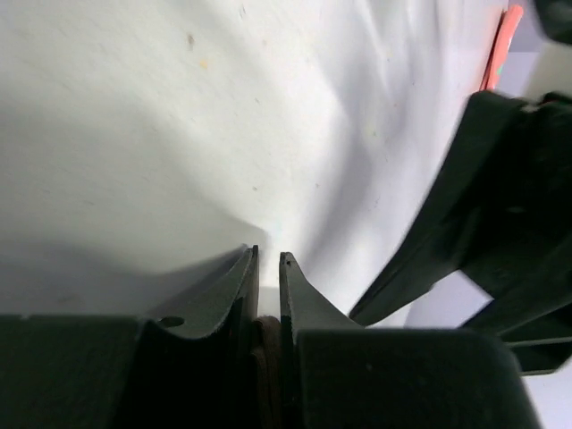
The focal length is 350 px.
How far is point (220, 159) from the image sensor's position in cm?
12.3

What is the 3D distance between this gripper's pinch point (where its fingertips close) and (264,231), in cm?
1.7

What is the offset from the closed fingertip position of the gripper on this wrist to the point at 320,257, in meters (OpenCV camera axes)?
(0.029, 0.009, 0.077)

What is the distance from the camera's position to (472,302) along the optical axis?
0.672m

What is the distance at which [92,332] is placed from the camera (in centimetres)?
3.3

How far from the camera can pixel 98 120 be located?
0.275 feet

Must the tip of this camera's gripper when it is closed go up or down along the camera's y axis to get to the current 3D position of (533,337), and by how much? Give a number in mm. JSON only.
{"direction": "down", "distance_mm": 32}

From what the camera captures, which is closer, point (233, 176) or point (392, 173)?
point (233, 176)

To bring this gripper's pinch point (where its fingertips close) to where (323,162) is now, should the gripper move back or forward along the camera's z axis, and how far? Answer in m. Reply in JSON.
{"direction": "forward", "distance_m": 0.041}

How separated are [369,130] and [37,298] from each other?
208 millimetres

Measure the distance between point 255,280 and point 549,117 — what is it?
0.429 ft

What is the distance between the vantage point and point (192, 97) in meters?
0.105

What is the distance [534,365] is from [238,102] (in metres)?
0.167

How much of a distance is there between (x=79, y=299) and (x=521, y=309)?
145 millimetres

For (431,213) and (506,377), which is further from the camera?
(431,213)

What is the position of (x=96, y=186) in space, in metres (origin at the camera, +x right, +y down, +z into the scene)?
(-0.048, -0.008, 0.088)

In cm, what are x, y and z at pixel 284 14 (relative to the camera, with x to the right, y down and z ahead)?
(0.0, -7.5, 13.0)

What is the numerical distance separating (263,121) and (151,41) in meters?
0.055

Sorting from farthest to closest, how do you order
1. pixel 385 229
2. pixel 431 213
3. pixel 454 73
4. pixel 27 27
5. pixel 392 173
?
1. pixel 454 73
2. pixel 385 229
3. pixel 392 173
4. pixel 431 213
5. pixel 27 27

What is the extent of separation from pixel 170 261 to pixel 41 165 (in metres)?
0.051

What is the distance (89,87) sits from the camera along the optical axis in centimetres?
8.0

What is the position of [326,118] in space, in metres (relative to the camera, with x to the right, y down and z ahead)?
(0.022, -0.051, 0.180)

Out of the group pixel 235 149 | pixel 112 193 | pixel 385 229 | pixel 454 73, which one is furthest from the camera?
pixel 454 73

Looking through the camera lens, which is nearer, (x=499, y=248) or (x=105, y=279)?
(x=105, y=279)

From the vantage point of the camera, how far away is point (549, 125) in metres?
0.137

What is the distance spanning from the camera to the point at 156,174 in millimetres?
103

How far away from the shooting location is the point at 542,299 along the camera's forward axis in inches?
4.82
